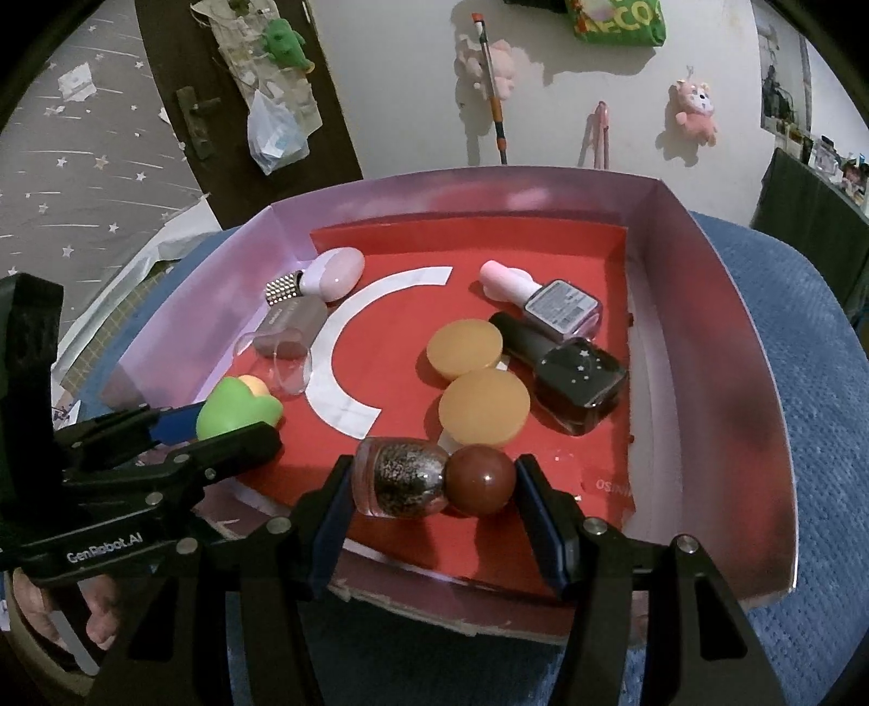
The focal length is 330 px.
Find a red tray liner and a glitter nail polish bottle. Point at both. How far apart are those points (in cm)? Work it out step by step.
Red tray liner: pixel (381, 366), depth: about 18.7 cm
Glitter nail polish bottle: pixel (396, 474), depth: about 10.9 cm
Gap in the image plane: about 4.3 cm
Depth gap = 18.7 - 10.9 = 7.8 cm
Straight-line distance = sqrt(gap in the image plane^2 + depth gap^2) = sqrt(4.3^2 + 7.8^2) = 8.9 cm
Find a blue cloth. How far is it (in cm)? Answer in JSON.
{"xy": [372, 655], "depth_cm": 9.5}
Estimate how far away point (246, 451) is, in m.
0.125
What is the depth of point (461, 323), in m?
0.171
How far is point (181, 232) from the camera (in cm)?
59.3
